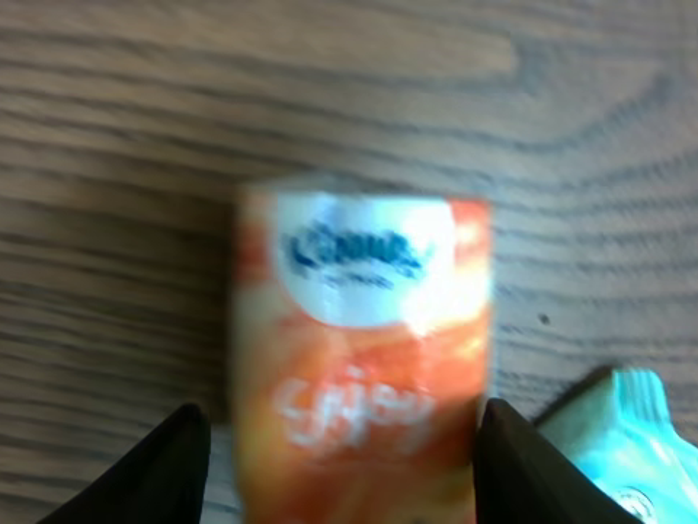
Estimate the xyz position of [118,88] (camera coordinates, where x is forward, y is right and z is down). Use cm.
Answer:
(11.3, -5.7, -4.3)

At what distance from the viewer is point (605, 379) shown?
0.12m

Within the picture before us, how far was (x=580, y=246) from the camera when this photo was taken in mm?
120

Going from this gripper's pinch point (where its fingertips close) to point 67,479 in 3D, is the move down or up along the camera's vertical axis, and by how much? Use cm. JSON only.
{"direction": "down", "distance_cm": 2.0}

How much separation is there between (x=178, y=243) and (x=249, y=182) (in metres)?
0.02

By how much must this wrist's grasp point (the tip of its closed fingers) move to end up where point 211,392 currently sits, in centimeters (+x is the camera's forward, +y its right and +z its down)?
(2.0, -2.8, -0.2)

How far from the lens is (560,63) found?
119mm

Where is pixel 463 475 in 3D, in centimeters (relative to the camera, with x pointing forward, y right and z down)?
(6.6, 1.6, 3.0)

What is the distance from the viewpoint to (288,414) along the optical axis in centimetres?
7.7

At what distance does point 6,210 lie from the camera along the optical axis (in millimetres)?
112

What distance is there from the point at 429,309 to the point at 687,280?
0.273 ft

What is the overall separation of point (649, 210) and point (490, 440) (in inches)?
3.26

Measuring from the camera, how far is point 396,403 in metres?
0.08

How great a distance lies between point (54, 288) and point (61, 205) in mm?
21

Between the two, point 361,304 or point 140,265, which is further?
point 140,265

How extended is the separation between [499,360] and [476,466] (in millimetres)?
61

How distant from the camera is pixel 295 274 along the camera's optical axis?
7.7cm

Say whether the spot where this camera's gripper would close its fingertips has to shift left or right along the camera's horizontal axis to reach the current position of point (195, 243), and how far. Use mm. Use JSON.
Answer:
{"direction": "left", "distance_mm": 32}

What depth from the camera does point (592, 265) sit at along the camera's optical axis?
12.0 cm

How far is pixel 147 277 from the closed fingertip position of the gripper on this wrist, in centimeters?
5.7

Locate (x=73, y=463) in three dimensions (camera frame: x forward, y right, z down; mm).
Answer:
(113, -69, 50)

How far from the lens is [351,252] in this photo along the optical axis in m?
0.08

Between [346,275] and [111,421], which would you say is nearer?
[346,275]

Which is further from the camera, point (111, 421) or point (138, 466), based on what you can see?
point (111, 421)

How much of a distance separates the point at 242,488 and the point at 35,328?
0.07m
